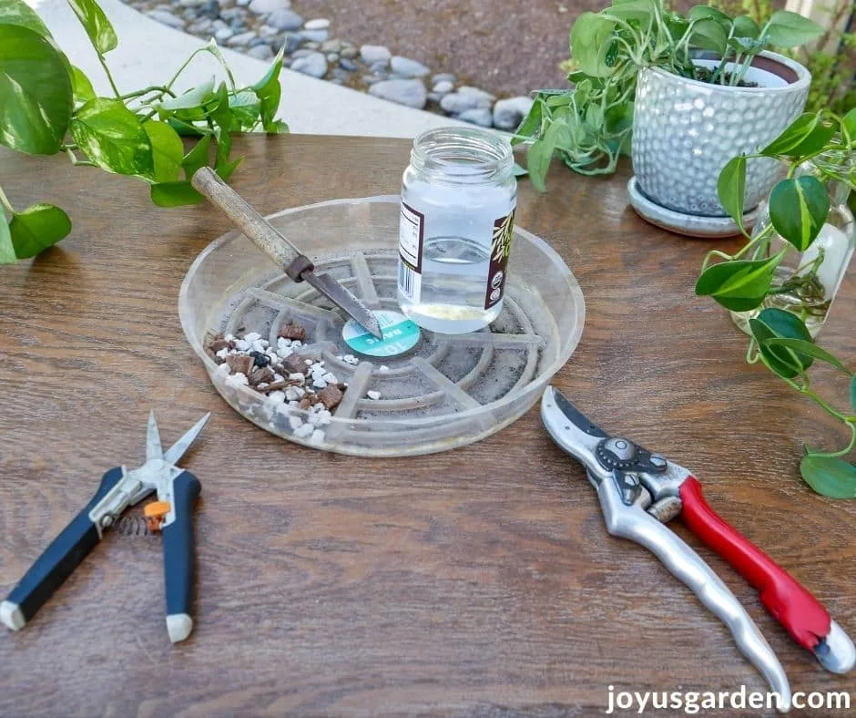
Operator: Can you tell if the river rock seen at <402, 92> is closer to the camera than the textured dimpled pot seen at <710, 130>?
Robot: No
Operator: Tell me the distance from the viewpoint to the glass jar seen at <456, 228>.
Robot: 82.5 cm
Operator: How far back from the lens is the clear plastic saucer seen at <411, 379>?
Robot: 78.9 cm
Operator: How far is the spot at pixel <117, 417> from me, looking through this camera?
Robot: 73.5 cm
Operator: The spot at pixel <717, 397> farther than the spot at pixel <550, 605> by?
Robot: 12.7 cm
Operator: Measure the glass jar seen at <456, 228> to the river rock seen at <402, 92>, straight line.
Robot: 122.1 cm
Operator: depth from camera for the spot at pixel <479, 517>
Robot: 69.3 cm
